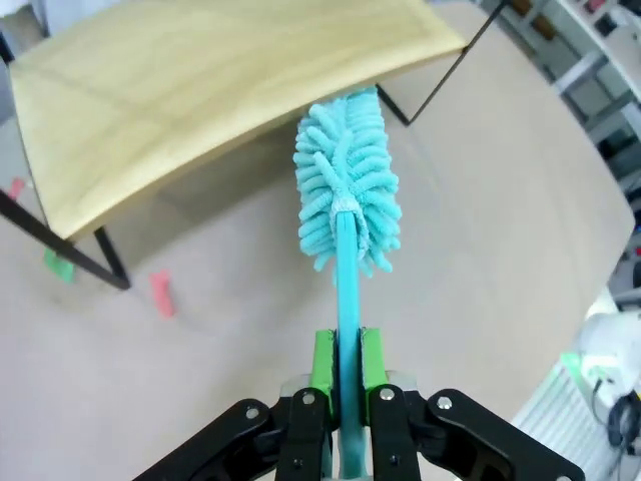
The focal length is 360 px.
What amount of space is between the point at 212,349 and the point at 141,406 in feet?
0.317

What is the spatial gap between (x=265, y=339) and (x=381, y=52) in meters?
0.289

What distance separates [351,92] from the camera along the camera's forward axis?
26.7 centimetres

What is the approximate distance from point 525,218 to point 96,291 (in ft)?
1.818

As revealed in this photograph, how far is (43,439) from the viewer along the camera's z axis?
10.31 inches

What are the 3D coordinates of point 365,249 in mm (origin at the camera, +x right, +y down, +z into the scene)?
(21, 1, 188)

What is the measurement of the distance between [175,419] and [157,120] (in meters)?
0.272

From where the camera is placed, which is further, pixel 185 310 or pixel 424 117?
pixel 424 117

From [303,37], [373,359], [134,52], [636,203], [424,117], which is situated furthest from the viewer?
[636,203]

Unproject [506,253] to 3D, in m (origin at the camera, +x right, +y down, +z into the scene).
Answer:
(0.242, 0.008, 0.447)

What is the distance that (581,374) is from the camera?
0.582m

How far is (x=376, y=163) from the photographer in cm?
18.6

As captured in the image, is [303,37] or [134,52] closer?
[134,52]

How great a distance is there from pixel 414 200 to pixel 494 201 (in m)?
0.130

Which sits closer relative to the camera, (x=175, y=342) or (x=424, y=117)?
(x=175, y=342)

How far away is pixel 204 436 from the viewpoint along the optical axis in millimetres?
90

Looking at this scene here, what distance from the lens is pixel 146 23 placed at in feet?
0.783

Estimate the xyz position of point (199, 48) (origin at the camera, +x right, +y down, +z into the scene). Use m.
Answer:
(-0.097, -0.154, 0.242)

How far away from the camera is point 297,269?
379mm

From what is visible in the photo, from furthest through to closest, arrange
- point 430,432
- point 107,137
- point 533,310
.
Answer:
point 533,310, point 107,137, point 430,432

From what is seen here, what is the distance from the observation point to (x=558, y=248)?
0.476 metres

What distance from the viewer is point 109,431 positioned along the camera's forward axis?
0.288 metres

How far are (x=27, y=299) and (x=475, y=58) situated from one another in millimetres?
755
